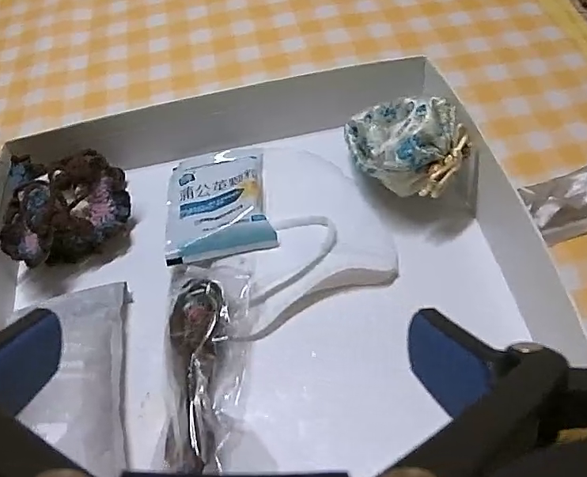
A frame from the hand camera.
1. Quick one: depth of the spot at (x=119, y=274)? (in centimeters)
36.6
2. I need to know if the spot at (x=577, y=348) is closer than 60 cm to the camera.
Yes
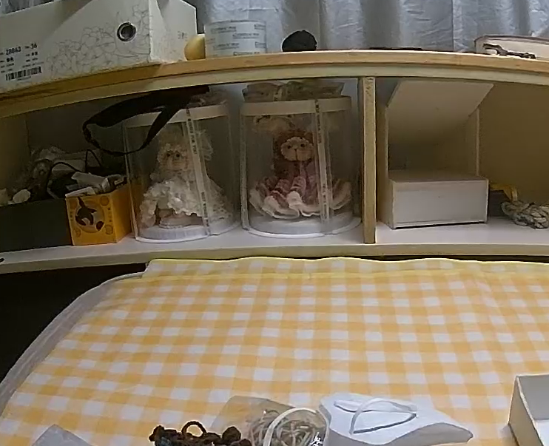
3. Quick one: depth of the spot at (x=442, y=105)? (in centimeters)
87.4
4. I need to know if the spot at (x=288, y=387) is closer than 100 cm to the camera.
Yes
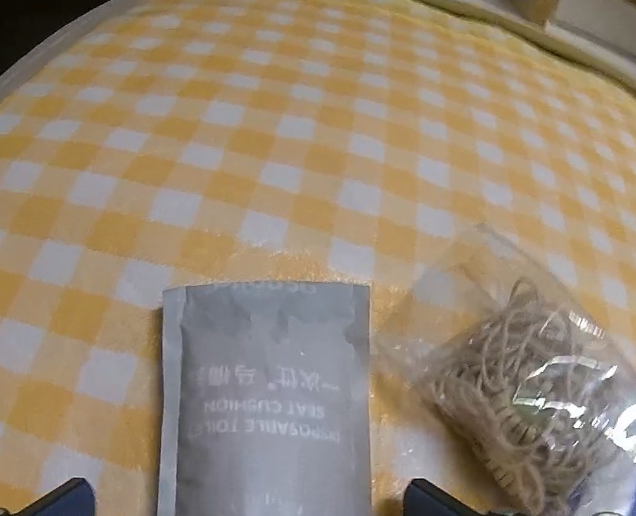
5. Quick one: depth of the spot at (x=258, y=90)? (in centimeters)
28.0
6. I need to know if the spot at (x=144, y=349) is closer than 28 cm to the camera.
Yes
